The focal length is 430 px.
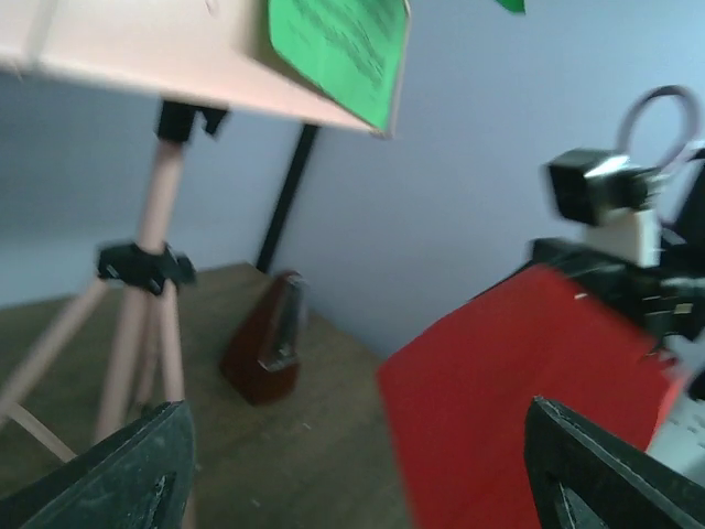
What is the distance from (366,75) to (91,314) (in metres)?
0.591

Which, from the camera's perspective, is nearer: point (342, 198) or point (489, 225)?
point (489, 225)

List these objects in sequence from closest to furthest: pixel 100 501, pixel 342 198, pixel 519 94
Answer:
pixel 100 501, pixel 519 94, pixel 342 198

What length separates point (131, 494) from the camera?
70 millimetres

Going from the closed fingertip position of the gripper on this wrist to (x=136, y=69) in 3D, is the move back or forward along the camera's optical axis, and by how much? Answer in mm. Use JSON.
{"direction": "forward", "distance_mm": 86}

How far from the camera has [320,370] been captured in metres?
0.792

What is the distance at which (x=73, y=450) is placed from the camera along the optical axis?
0.487 metres

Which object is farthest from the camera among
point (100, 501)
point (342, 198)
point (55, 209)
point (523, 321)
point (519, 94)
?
point (342, 198)

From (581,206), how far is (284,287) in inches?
17.06

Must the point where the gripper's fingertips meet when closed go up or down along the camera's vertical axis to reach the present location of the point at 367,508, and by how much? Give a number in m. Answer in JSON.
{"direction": "down", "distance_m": 0.284}

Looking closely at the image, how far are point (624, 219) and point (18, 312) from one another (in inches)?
30.36

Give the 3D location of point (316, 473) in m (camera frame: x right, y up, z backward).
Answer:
(-0.055, -0.281, -0.588)

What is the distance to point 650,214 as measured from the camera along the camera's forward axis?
257mm

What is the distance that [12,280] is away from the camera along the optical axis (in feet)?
2.080

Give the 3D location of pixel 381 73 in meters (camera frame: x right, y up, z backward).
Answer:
(0.023, 0.181, -0.399)

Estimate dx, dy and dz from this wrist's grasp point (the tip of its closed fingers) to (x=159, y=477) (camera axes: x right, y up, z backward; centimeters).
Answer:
(-3.7, -0.4, 1.6)

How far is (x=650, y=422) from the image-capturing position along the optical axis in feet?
0.561

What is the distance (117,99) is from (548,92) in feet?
2.270

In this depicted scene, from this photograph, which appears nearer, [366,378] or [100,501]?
[100,501]

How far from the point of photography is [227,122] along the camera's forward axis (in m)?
0.818

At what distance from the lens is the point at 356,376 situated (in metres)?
0.820

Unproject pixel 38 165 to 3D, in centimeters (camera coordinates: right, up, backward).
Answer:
(-44.1, 14.2, -59.0)

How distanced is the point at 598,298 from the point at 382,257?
27.29 inches

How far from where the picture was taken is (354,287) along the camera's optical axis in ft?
3.239

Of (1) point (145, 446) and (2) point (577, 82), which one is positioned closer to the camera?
(1) point (145, 446)

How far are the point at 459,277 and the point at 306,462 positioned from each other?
0.453 metres

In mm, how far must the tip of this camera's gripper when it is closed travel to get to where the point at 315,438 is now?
595
